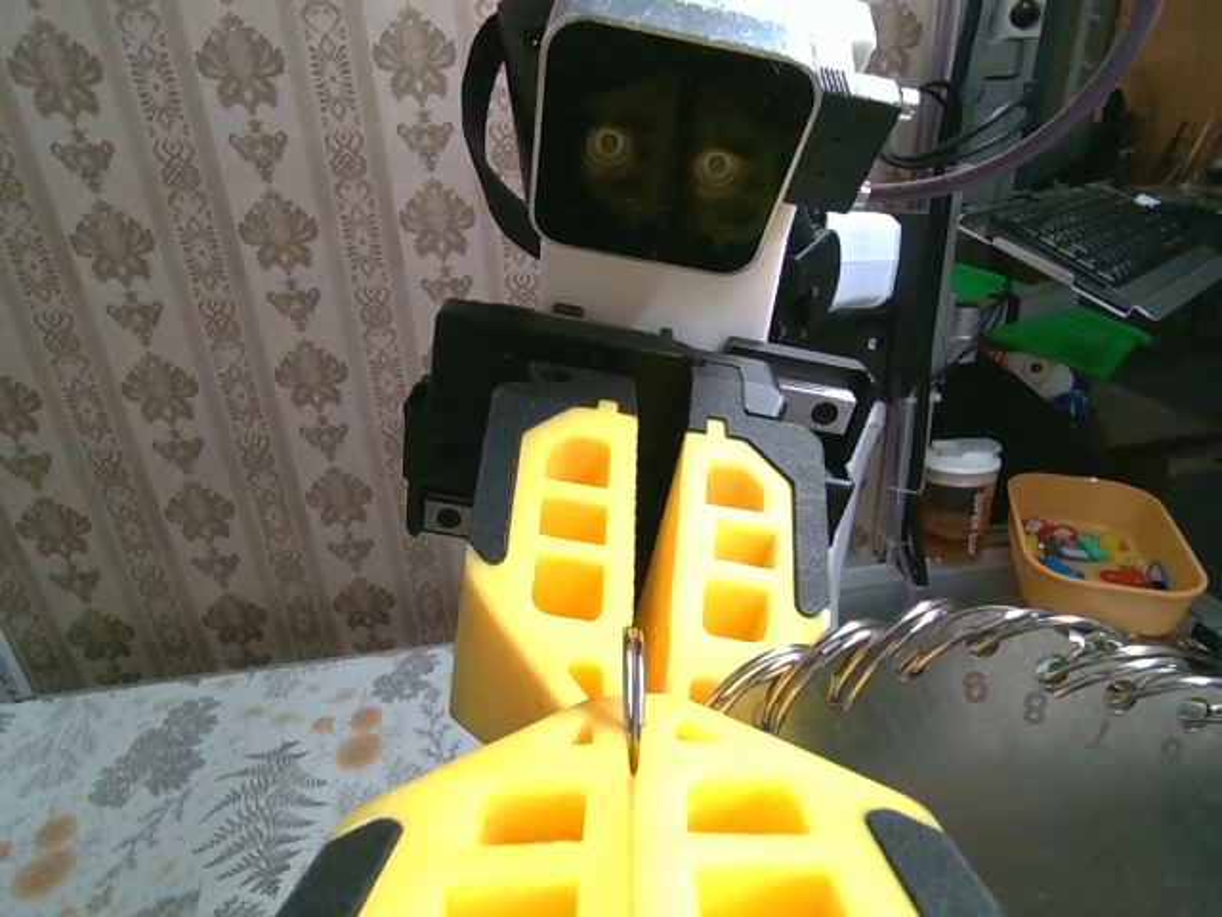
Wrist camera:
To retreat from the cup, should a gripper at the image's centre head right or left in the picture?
Left.
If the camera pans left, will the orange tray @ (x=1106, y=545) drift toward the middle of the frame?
No.
